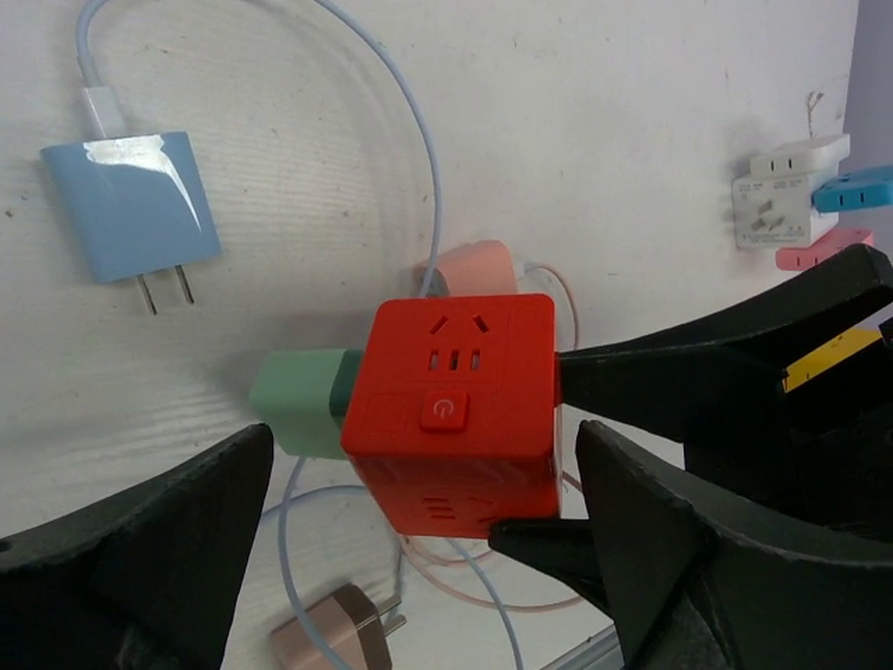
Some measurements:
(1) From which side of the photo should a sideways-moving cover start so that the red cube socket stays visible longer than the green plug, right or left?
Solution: Left.
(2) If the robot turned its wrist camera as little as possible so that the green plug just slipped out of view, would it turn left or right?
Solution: Right.
